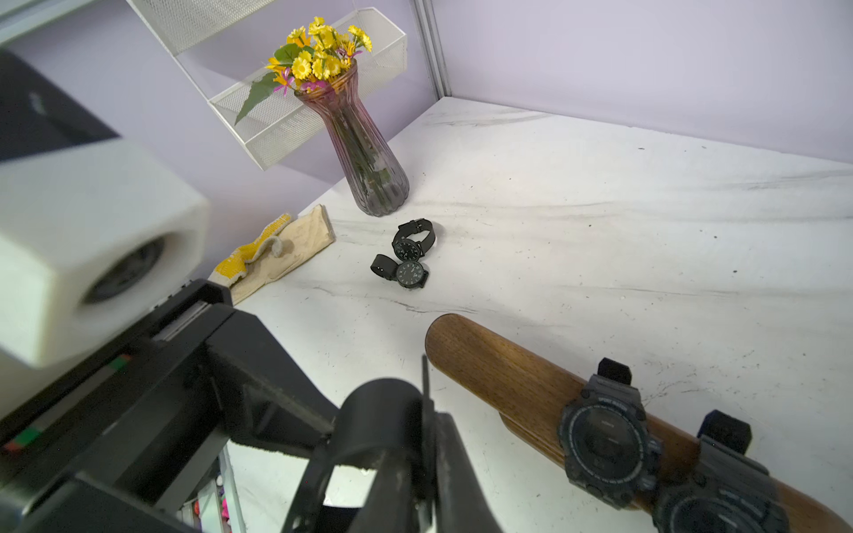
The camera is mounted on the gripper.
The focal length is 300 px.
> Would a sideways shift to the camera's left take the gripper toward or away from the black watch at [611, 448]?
Away from
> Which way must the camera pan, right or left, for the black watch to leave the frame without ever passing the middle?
Left
